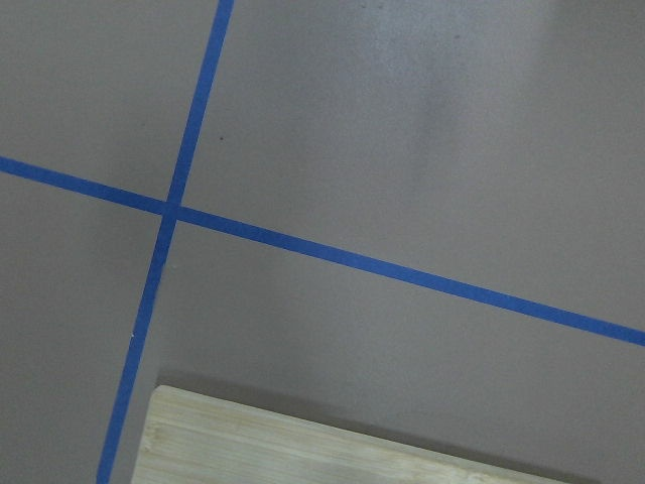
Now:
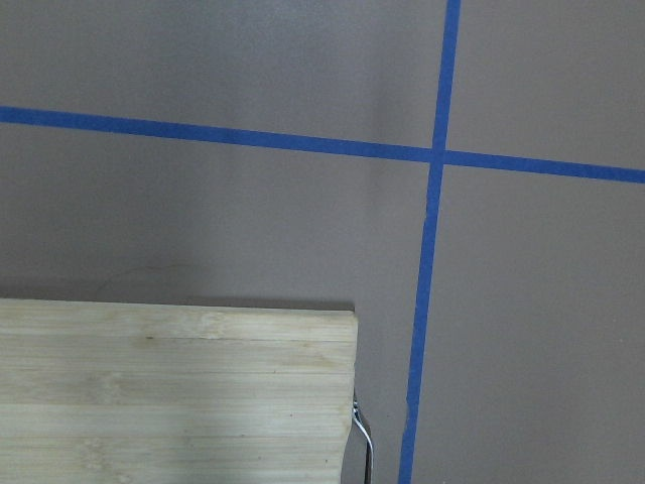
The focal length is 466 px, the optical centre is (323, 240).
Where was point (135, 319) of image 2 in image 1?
[410, 465]
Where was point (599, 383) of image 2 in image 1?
out of view
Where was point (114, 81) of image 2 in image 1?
[430, 239]
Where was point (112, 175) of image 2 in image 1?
[409, 324]
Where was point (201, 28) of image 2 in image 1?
[519, 203]
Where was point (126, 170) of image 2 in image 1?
[422, 321]
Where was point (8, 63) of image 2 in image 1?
[341, 208]
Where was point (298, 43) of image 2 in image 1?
[606, 231]
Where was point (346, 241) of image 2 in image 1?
[609, 423]
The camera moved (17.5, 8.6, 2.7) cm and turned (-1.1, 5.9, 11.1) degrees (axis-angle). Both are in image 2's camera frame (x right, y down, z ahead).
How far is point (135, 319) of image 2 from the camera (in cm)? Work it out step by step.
In image 1: (410, 465)
Lens distortion: small
Corrected for the turn = (410, 465) rotated by (1.1, -5.9, -11.1) degrees = (400, 434)
Parallax in x = 400 - 135 = 265 px
Pixels from centre = 400 - 323 = 77 px
Depth = (focal length * move right - pixels from centre * move ahead) / parallax = (466 * 17.5 - 77 * 2.7) / 265 = (8155 - 207.9) / 265 = 7947.1 / 265 = 30.0 cm
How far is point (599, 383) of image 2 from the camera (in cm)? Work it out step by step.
In image 1: out of view, so can't triangulate
Estimated depth ≈ 36.1 cm
